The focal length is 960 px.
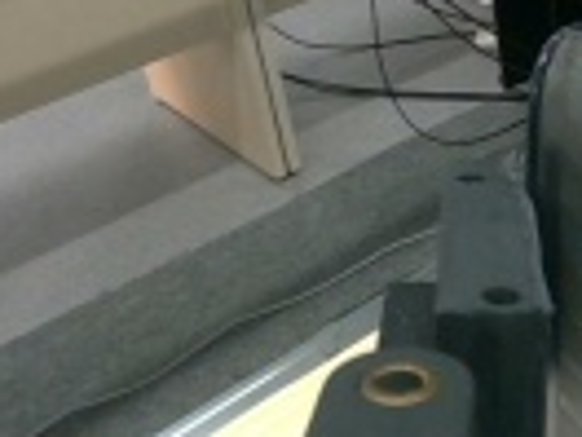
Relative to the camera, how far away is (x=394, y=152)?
190.5 centimetres

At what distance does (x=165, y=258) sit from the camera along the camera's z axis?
1.789 meters

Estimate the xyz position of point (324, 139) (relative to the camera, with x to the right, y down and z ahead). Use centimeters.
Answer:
(7.5, -16.5, 200.6)

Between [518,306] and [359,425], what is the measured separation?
20 millimetres

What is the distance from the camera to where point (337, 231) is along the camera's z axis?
174.0cm

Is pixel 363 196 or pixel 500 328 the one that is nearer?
pixel 500 328

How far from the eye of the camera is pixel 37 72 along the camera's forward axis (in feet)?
5.260

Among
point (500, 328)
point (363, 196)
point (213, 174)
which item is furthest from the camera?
point (213, 174)

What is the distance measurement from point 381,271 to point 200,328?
0.304 meters

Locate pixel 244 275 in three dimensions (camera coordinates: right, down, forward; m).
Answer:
(-0.070, 0.097, 1.697)

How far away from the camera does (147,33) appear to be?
1661mm

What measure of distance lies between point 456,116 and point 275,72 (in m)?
0.408

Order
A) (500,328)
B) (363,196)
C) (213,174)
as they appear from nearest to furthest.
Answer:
(500,328), (363,196), (213,174)

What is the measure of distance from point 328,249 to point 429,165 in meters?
0.292

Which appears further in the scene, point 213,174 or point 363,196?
point 213,174

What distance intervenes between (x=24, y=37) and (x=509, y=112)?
0.927 metres

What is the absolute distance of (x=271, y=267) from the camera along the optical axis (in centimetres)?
169.6

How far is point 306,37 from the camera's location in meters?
2.412

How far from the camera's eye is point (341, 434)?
0.067 meters

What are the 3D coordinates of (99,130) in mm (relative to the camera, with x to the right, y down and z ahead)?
(-409, -199, 2244)

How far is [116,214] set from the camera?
1943mm

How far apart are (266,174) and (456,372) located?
1.878 meters
